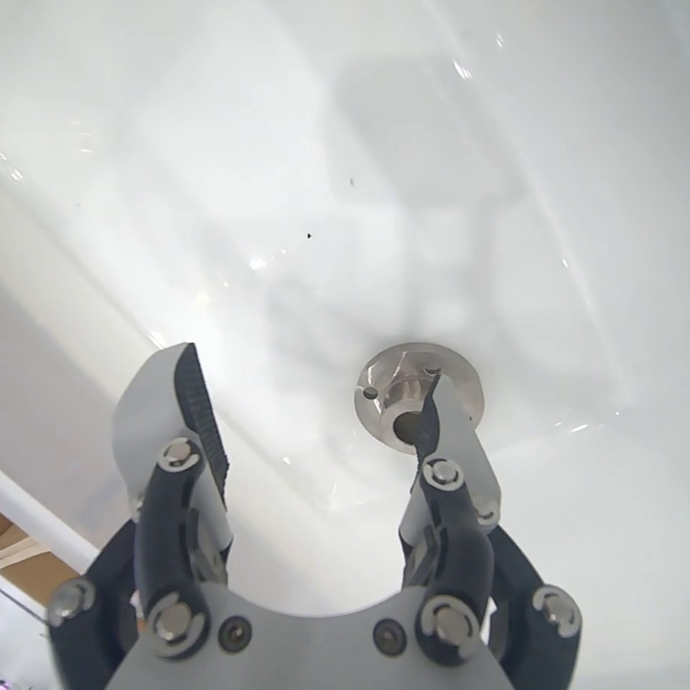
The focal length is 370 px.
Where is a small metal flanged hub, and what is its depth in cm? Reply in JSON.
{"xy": [385, 397], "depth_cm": 15.2}
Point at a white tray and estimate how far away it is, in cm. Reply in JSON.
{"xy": [369, 165], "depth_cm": 12.4}
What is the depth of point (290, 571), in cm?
27.0
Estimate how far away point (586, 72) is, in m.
0.095
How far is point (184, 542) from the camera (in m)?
0.072
